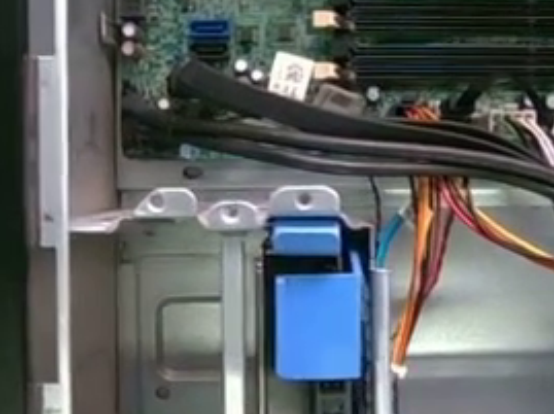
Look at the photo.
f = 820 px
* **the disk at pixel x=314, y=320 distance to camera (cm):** 20.4
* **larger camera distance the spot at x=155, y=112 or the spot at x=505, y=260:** spot at x=505, y=260
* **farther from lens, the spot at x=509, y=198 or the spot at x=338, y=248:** spot at x=509, y=198
